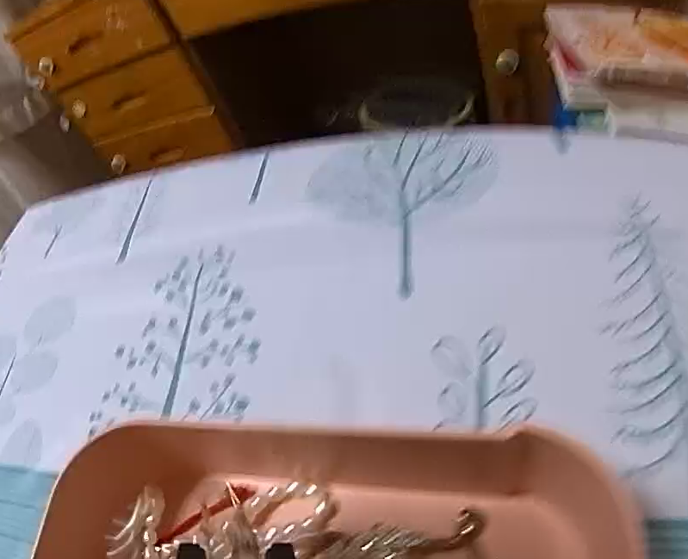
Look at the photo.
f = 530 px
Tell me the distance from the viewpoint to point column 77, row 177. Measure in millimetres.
1141 mm

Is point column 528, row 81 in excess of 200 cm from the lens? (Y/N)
N

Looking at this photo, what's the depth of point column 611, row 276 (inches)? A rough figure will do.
8 in

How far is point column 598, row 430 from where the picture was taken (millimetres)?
164 mm

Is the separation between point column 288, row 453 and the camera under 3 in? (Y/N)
N

